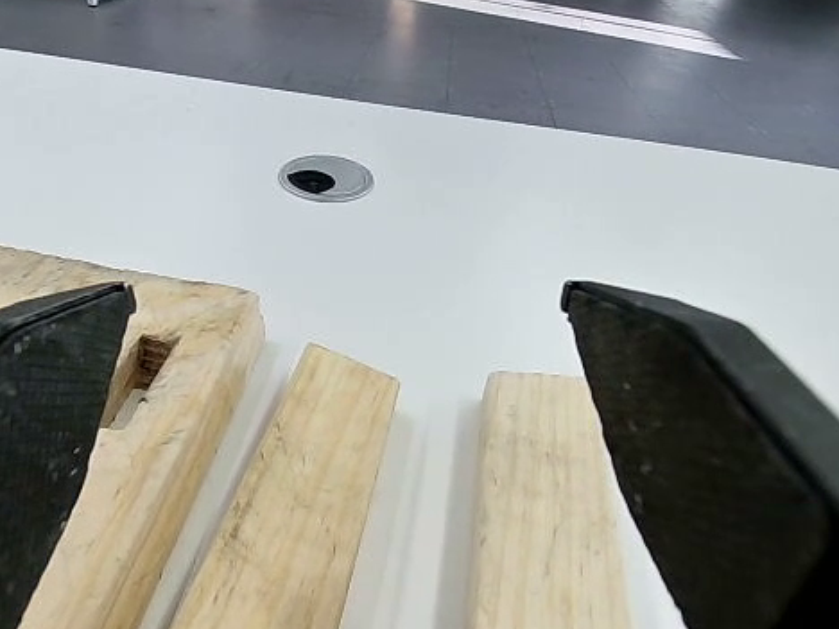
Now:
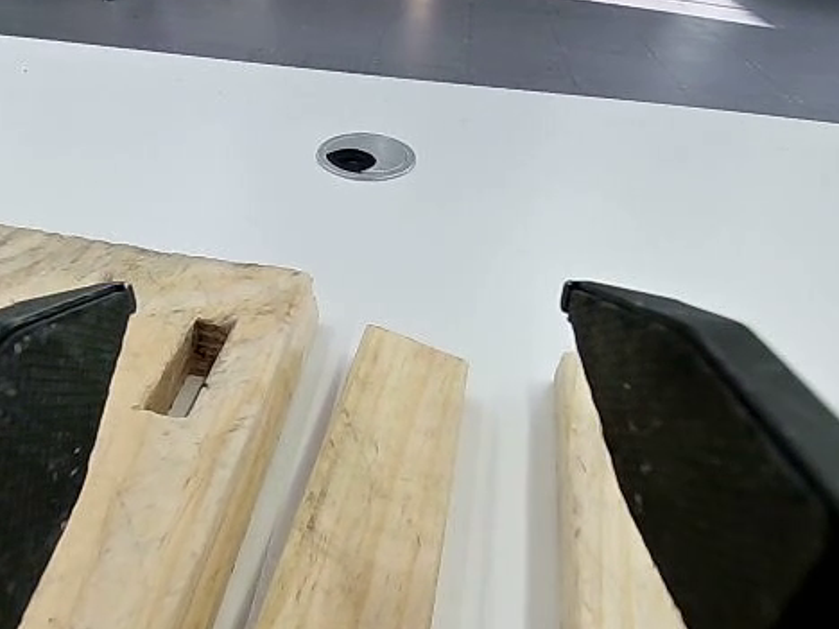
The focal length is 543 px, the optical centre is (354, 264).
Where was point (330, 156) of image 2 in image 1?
[291, 177]
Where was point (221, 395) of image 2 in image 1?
[159, 408]
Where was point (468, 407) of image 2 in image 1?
[401, 423]
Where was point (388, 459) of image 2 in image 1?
[313, 472]
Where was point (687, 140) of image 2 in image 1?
[632, 172]
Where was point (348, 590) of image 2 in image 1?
[263, 594]
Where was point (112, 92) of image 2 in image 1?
[80, 106]
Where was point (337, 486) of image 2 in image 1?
[263, 497]
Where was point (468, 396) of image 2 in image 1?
[402, 413]
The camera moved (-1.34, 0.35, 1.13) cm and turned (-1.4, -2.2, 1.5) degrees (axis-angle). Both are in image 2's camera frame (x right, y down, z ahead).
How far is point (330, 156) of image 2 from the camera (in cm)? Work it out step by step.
In image 1: (291, 177)
Lens distortion: small
With the camera's turn undone = (291, 177) rotated by (1.4, 2.2, -1.5) degrees = (309, 165)
Parallax in x = 309 - 330 = -21 px
Pixels from centre = 309 - 354 = -45 px
Depth = (focal length × move right - pixels from centre × move ahead) / parallax = (543 × (-1.34) - (-45) × 1.13) / (-21) = (-727.62 - (-50.85)) / (-21) = -676.77 / (-21) = 32.2 cm
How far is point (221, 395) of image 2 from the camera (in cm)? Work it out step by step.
In image 1: (159, 408)
Lens distortion: small
With the camera's turn undone = (159, 408) rotated by (1.4, 2.2, -1.5) degrees = (187, 397)
Parallax in x = 187 - 221 = -34 px
Pixels from centre = 187 - 354 = -167 px
Depth = (focal length × move right - pixels from centre × move ahead) / parallax = (543 × (-1.34) - (-167) × 1.13) / (-34) = (-727.62 - (-188.71)) / (-34) = -538.91 / (-34) = 15.9 cm
